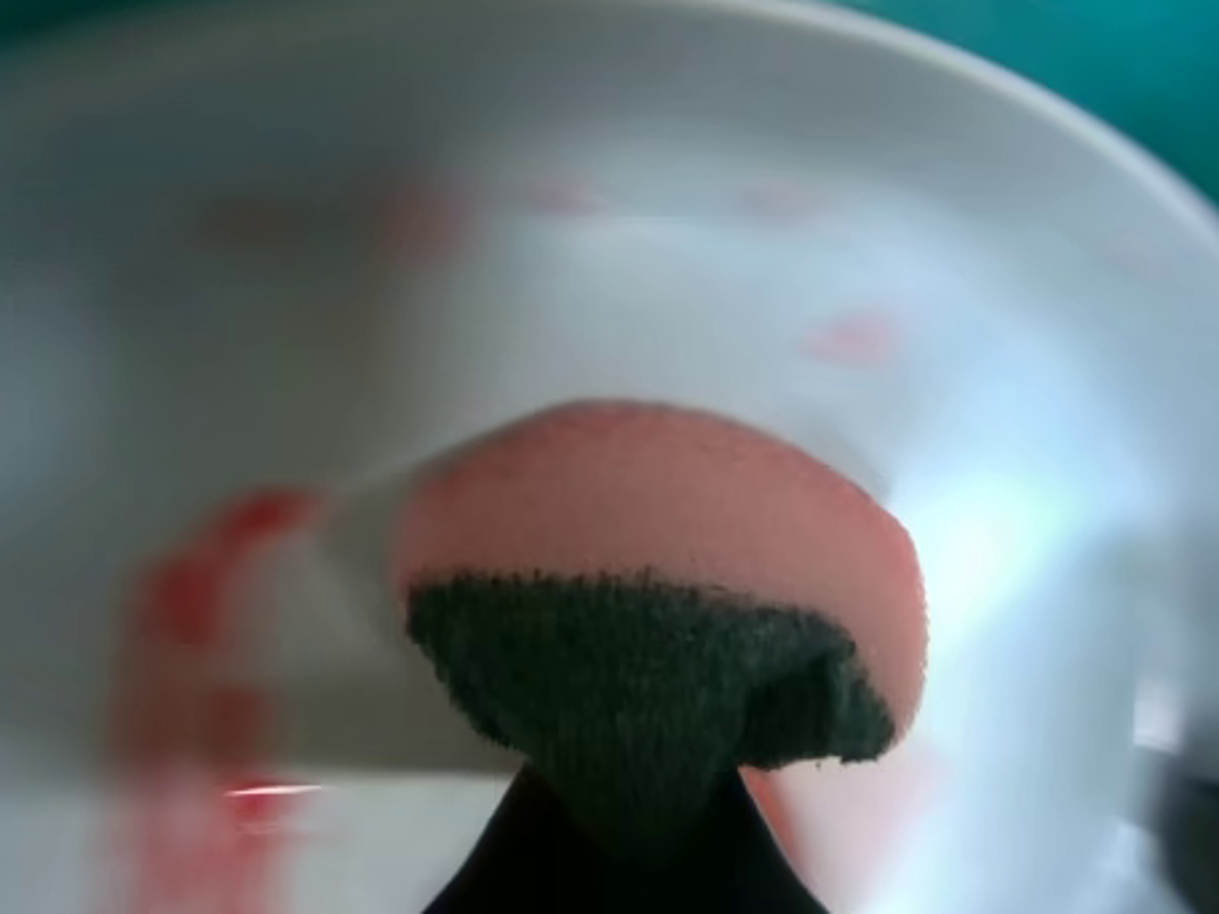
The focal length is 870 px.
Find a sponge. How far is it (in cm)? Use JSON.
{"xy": [570, 557], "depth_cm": 8.1}
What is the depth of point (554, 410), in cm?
8.6
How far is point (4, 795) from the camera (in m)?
0.09
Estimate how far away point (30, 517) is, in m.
0.08
